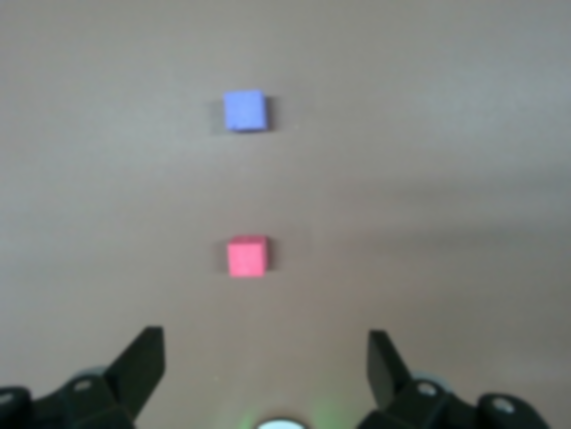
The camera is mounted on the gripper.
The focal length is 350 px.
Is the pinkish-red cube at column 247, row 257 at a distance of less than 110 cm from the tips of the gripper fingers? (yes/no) yes
